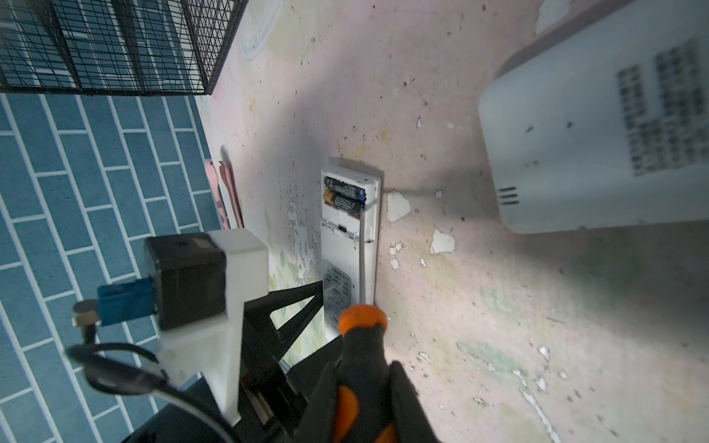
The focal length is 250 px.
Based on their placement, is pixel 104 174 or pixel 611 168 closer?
pixel 611 168

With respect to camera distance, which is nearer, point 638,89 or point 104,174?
point 638,89

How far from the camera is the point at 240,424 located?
0.133 m

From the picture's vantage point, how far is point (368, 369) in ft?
0.253

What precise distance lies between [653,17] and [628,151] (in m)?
0.028

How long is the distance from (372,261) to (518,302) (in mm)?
90

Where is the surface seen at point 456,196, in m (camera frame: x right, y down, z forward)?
(0.048, -0.017, 0.124)

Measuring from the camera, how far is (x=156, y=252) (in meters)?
0.103

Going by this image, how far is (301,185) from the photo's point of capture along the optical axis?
0.801 feet

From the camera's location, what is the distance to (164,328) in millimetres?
104

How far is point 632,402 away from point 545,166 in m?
0.089

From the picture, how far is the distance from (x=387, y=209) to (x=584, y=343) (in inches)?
4.33

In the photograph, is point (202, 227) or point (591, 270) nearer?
point (591, 270)

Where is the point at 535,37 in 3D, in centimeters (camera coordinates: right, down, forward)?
(6.1, -6.4, 8.7)

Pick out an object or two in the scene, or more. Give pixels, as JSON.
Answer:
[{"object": "orange-handled screwdriver", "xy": [362, 320]}]

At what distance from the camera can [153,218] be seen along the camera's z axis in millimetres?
502

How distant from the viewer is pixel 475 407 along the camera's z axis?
148 mm

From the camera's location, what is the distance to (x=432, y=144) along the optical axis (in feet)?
0.417
